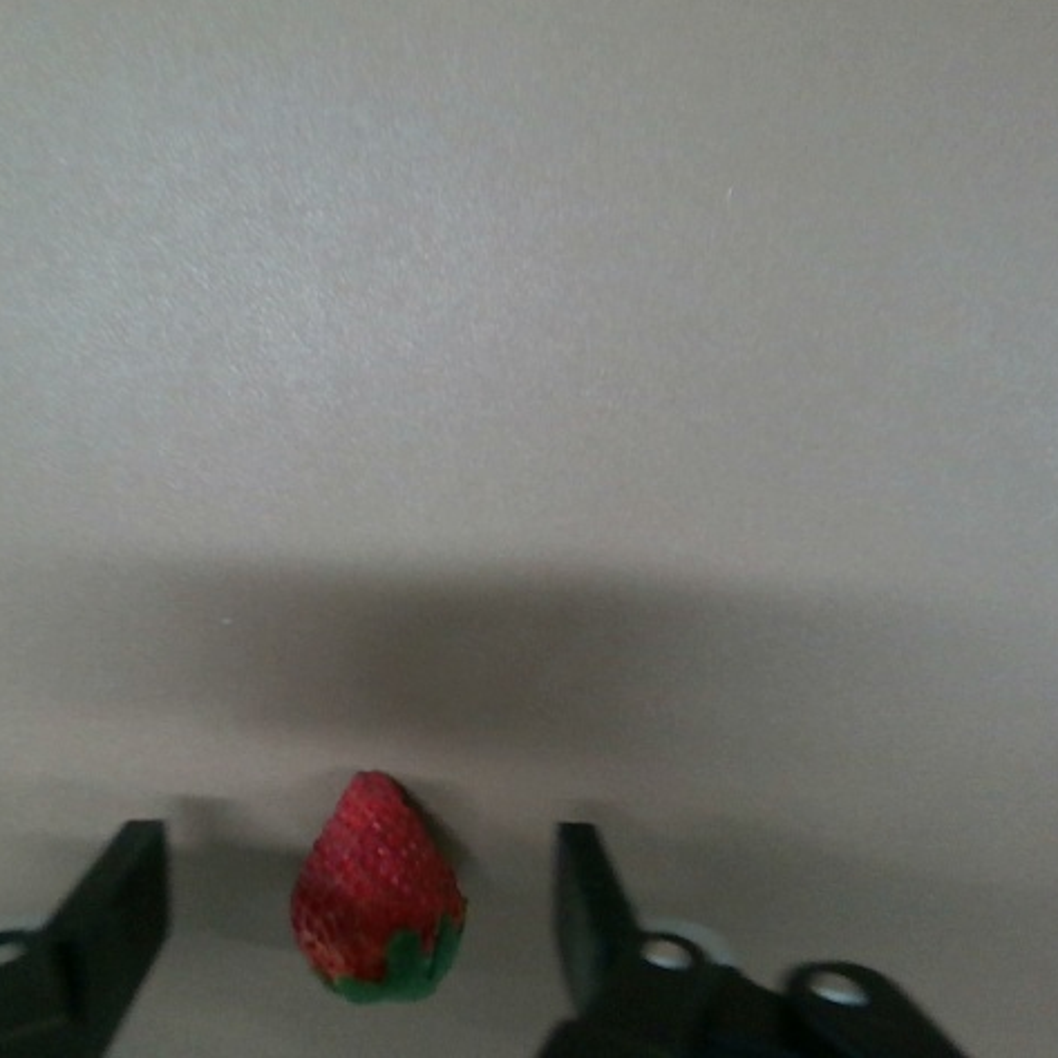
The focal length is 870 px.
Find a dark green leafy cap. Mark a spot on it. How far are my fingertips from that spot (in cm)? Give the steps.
Where the fingertips would meet: at (359, 858), depth ≈ 16.4 cm
Dark green leafy cap: at (405, 969), depth ≈ 15.0 cm
Forward = object depth - fingertip depth = 15.0 - 16.4 = -1.4 cm
Right of the fingertips ≈ 0.9 cm
Down from the fingertips ≈ 1.4 cm
Distance = √(forward² + right² + down²) = √((-1.4)² + 0.9² + 1.4²) = 2.2 cm
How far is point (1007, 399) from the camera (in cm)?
16.8
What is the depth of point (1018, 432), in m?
0.169
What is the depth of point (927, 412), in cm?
16.8
